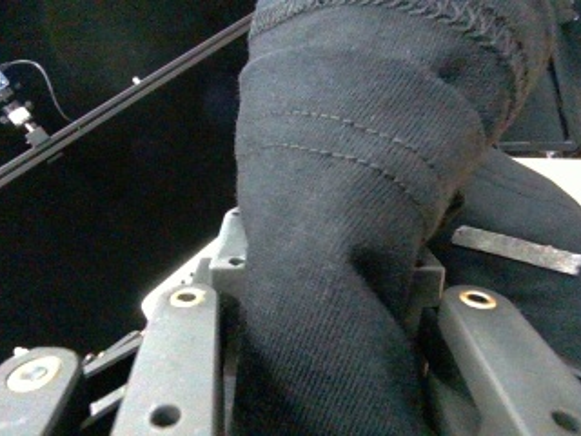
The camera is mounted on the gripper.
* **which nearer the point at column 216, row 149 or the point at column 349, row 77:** point at column 349, row 77
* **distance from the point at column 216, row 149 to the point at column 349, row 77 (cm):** 125
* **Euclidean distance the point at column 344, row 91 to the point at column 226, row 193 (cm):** 128
